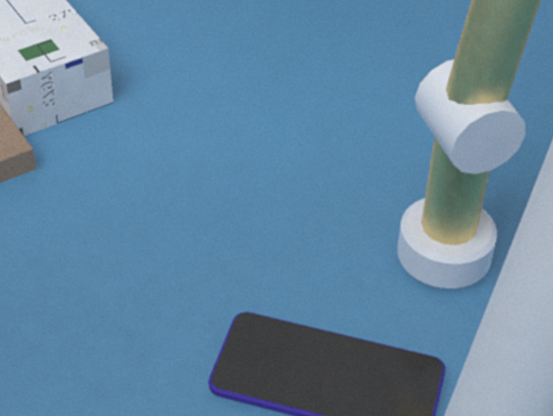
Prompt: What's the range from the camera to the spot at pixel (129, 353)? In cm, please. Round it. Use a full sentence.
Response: The range from the camera to the spot at pixel (129, 353) is 84 cm.

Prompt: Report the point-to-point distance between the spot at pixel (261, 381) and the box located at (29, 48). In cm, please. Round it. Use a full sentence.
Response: The Euclidean distance from the spot at pixel (261, 381) to the box located at (29, 48) measures 37 cm.

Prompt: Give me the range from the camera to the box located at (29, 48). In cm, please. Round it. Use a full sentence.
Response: Along the camera's viewing axis, the box located at (29, 48) is 99 cm out.

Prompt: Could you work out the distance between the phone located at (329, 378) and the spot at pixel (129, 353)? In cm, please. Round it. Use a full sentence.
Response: A straight line from the phone located at (329, 378) to the spot at pixel (129, 353) would be 14 cm long.

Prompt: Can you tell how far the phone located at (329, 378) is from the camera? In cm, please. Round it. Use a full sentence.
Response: The phone located at (329, 378) sits 82 cm from the camera.

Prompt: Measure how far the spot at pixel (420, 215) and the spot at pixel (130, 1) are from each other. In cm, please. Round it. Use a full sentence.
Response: The distance from the spot at pixel (420, 215) to the spot at pixel (130, 1) is 41 cm.

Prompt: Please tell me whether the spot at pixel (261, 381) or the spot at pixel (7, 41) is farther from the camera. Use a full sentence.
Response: Seen from the camera, of the spot at pixel (261, 381) and the spot at pixel (7, 41) the further one is the spot at pixel (7, 41).

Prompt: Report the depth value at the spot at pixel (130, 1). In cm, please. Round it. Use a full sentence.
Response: Seen from the camera, the spot at pixel (130, 1) lies at a depth of 115 cm.

